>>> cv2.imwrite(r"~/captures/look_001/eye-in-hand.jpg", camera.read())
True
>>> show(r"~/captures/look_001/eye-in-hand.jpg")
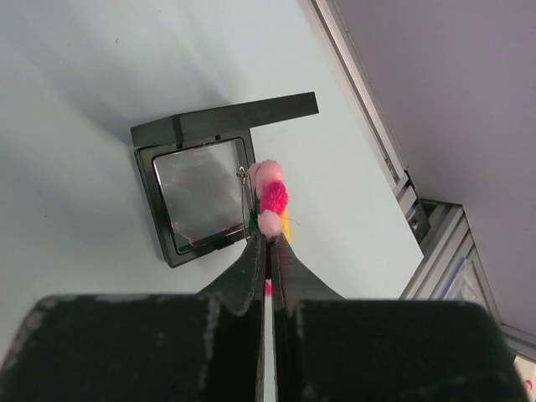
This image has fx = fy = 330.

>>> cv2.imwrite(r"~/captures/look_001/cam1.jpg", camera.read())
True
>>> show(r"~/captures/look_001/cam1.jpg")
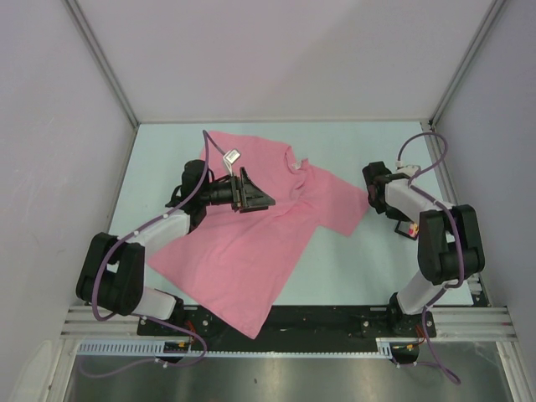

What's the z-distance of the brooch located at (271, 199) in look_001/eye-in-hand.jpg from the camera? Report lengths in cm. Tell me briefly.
Somewhere near 14.1 centimeters.

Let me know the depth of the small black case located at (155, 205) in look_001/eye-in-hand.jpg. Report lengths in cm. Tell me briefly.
It's 18.0 centimeters away.

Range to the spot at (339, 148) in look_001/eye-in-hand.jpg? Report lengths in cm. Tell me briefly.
About 26.5 centimeters.

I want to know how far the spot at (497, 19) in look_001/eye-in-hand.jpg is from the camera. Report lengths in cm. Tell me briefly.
Somewhere near 22.4 centimeters.

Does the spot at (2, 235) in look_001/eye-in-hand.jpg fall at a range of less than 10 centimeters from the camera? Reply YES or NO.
NO.

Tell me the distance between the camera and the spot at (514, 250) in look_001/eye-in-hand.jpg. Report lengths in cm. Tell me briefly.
Estimated at 39.8 centimeters.

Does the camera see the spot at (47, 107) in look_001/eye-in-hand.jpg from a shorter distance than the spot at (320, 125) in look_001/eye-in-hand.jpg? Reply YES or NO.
YES.

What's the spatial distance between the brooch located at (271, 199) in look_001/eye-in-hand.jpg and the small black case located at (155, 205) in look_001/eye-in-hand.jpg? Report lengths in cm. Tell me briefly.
I'd say 7.4 centimeters.

